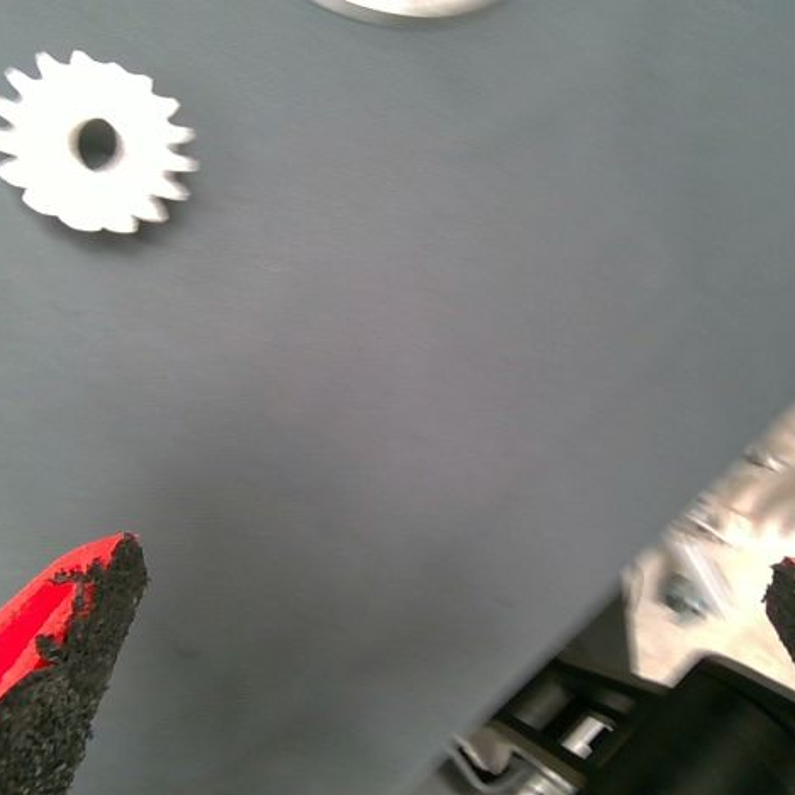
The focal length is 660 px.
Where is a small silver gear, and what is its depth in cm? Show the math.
Position in the image: (78, 94)
Endpoints: (59, 217), (120, 66)
Span in the image = sqrt((120 - 59)**2 + (217 - 66)**2) = 163 px
True span ~ 4.0 cm
Distance from the camera = focal length * true span / span in the image = 660 * 4.0 / 163 = 16.2 cm
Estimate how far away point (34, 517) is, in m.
0.177
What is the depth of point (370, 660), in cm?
21.3
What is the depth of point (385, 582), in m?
0.215
